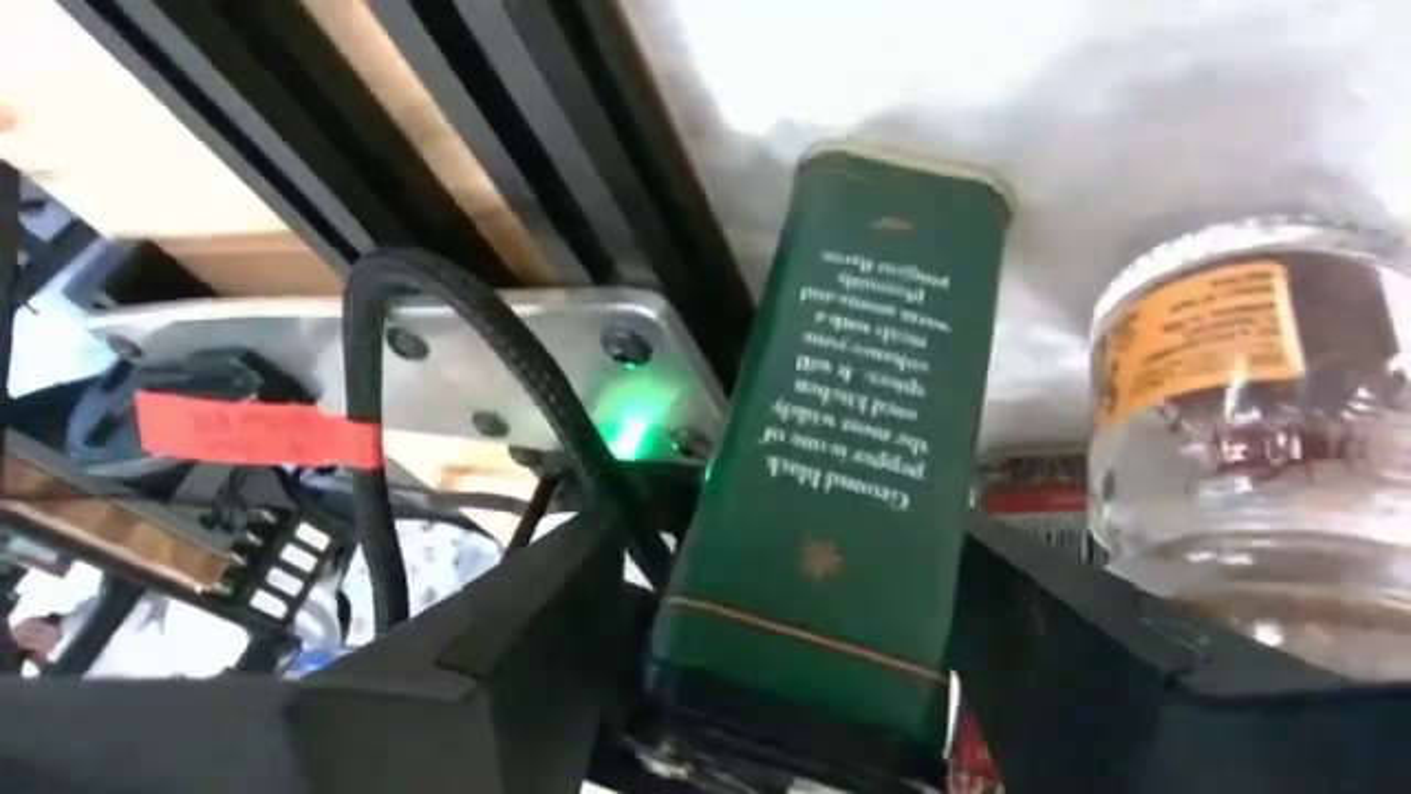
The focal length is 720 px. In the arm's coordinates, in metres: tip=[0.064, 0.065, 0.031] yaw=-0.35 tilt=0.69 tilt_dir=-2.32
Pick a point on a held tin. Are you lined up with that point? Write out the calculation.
Held tin: at (845, 453)
Going straight down, the gripper lands at: (842, 302)
Gap right in the image ≈ 0.007 m
Gap up in the image ≈ 0.028 m, after correcting for the viewing angle (in raw pixels, the point is below the landing spot)
Image right, in the arm's axes = (cos(yaw), sin(yaw)) = (cos(-0.35), sin(-0.35)) = (0.939, -0.343)
Image up, in the arm's axes = (-sin(yaw), cos(yaw)) = (0.343, 0.939)
Move = gap right × image right + gap up × image up = 0.007 × (0.939, -0.343) + 0.028 × (0.343, 0.939) = (0.016, 0.024) m
Target = tip + move = (0.064, 0.065) + (0.016, 0.024) = (0.080, 0.089) m
Length of the move = √(0.016² + 0.024²) = 0.029 m
Lined up (within 0.02 m)? 0.029 ≥ 0.02, so no
